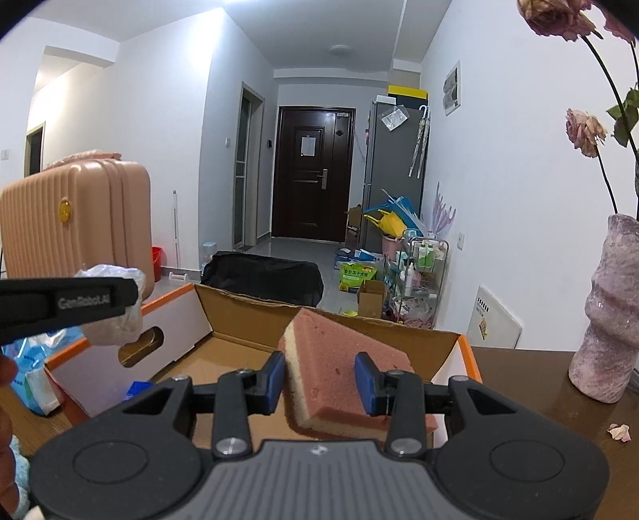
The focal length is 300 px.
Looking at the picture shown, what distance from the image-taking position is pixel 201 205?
2.490 metres

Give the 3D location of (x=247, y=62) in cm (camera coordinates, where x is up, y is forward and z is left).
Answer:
(266.6, 267.2, 85.9)

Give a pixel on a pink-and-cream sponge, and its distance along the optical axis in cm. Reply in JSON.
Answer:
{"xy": [344, 360], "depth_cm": 14.1}

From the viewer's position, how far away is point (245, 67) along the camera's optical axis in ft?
8.690

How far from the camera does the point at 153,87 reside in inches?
80.74

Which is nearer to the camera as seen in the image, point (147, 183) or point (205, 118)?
point (147, 183)

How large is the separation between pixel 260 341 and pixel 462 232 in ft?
4.972

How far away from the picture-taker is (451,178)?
1749mm

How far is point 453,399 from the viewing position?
8.1 cm

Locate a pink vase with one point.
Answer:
[607, 312]

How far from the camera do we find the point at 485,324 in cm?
110.1

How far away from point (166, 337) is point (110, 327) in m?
0.154

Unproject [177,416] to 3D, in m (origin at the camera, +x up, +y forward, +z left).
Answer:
(-0.033, 0.066, 0.037)

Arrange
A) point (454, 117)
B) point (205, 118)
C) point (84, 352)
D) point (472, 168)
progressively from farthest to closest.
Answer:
point (205, 118), point (454, 117), point (472, 168), point (84, 352)

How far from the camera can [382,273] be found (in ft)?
8.351

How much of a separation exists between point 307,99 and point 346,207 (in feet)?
6.036

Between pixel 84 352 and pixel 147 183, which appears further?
pixel 147 183

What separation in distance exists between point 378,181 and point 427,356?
2614mm

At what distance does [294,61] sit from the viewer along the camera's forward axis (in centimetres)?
331.0
